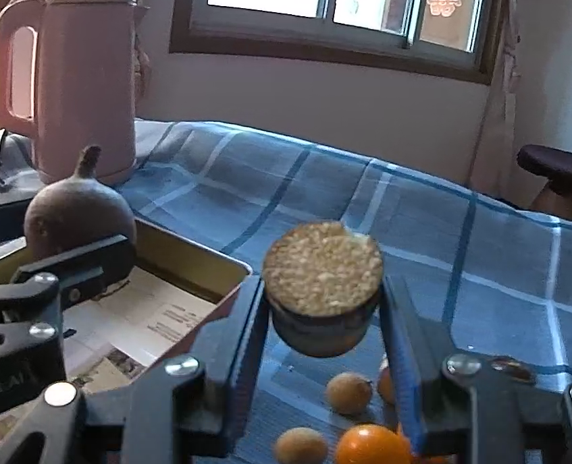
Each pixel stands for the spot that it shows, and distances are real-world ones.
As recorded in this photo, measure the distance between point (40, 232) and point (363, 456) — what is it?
0.178 meters

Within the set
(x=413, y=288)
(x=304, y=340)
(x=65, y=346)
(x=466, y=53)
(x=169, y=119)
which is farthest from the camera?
(x=466, y=53)

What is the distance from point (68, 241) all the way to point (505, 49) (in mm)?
2562

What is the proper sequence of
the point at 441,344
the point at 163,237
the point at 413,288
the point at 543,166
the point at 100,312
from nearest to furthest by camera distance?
the point at 441,344
the point at 100,312
the point at 163,237
the point at 413,288
the point at 543,166

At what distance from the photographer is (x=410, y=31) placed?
5.638ft

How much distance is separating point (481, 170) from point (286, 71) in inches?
60.92

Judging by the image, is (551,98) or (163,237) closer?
(163,237)

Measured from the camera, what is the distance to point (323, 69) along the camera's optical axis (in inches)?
58.27

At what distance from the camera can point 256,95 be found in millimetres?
1385

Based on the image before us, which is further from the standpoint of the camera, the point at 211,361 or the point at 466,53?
the point at 466,53

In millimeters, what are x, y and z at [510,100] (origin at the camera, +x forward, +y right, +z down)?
(2108, 1332, -763)

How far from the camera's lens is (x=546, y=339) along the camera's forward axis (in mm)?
297

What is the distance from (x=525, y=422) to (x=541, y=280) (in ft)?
1.204

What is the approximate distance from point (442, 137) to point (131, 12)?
200.9 centimetres

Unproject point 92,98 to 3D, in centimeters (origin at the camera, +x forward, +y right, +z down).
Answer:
(42.1, -22.6, -14.6)

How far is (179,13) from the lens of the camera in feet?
3.570

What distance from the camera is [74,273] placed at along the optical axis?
0.440 feet

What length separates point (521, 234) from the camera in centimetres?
39.3

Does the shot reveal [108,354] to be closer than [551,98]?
Yes

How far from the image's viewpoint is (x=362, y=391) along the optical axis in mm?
230

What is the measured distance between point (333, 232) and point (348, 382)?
147mm

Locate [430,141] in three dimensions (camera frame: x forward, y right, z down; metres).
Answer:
(2.069, 0.769, -0.476)

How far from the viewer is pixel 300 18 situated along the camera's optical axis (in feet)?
4.538
